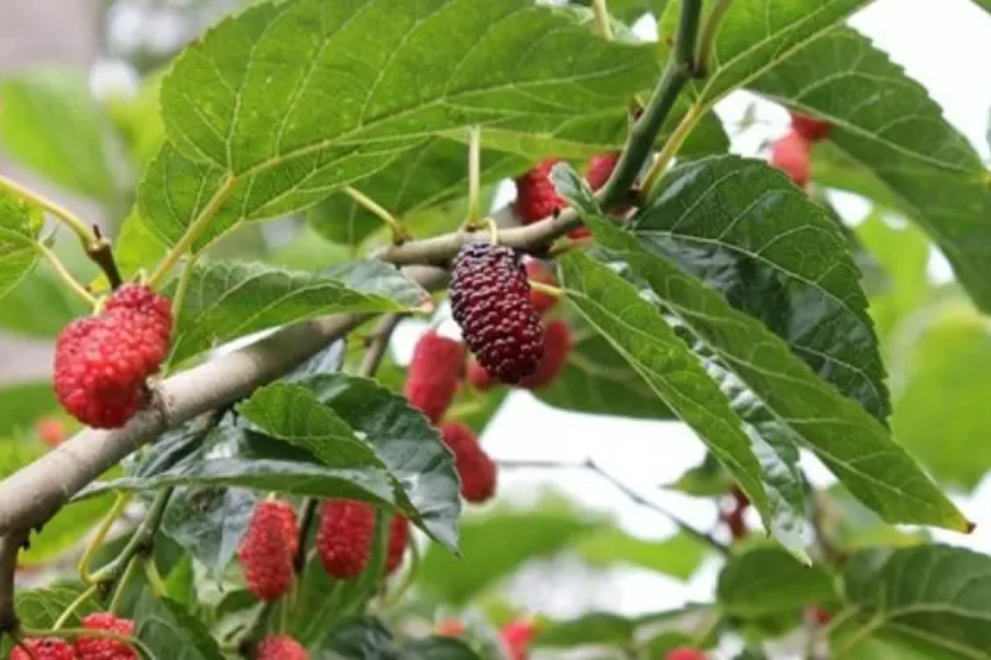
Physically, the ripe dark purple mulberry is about 2.3 cm in length.
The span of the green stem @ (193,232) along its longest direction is 2.2 cm.
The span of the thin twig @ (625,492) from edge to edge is 0.2 cm.
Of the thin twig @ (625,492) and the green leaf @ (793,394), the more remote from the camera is the thin twig.
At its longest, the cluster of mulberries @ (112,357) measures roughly 2.2 cm.
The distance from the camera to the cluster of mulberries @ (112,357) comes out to 39.6 cm.
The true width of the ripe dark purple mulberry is 1.2 cm.
